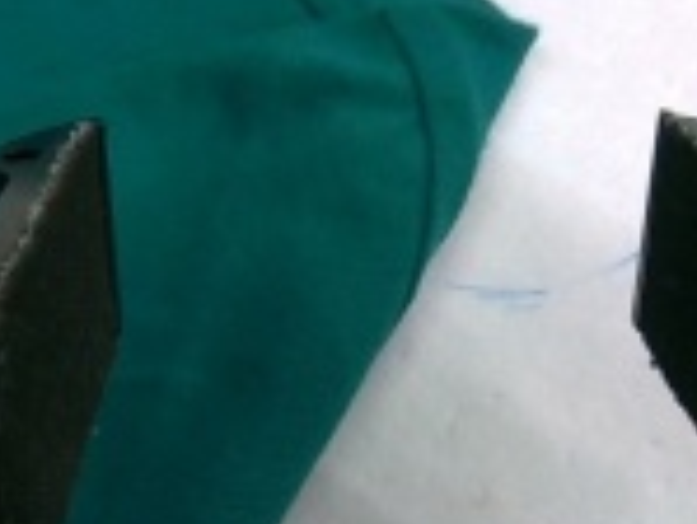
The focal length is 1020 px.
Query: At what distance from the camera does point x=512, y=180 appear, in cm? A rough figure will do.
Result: 15
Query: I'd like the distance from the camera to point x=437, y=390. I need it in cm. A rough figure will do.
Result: 14
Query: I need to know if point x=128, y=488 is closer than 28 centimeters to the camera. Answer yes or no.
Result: Yes.
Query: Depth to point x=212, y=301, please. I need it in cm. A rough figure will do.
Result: 14
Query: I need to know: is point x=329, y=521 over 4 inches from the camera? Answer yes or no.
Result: Yes.
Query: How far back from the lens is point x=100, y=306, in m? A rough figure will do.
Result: 0.10
